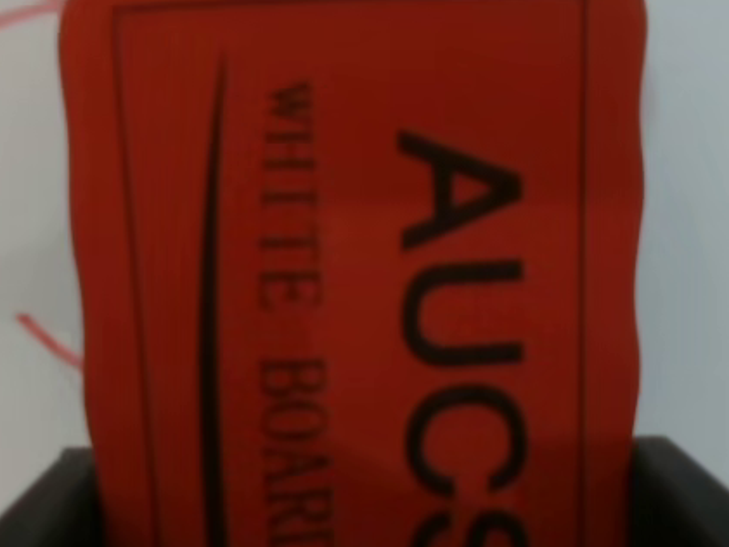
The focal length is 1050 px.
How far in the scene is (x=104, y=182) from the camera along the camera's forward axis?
0.303 ft

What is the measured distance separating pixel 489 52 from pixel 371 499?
43 mm

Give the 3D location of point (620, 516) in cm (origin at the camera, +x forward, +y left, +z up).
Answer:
(10.5, -2.5, -2.4)

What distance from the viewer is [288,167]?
0.09m

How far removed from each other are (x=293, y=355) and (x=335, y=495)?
0.046ft

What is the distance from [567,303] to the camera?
0.326 feet

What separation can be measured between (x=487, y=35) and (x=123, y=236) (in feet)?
0.12

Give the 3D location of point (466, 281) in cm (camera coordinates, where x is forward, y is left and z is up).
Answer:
(9.7, -0.9, -0.1)

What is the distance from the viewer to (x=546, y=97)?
0.10 meters

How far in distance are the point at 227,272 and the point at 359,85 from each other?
0.02 metres

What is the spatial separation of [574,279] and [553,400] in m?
0.01

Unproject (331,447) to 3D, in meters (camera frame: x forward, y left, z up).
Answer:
(0.098, 0.003, -0.016)

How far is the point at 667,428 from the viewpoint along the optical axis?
224 mm

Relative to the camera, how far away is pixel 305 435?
3.85 inches

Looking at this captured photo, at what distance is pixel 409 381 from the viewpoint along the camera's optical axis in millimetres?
98

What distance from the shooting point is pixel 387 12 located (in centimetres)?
9.3

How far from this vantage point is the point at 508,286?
0.10m
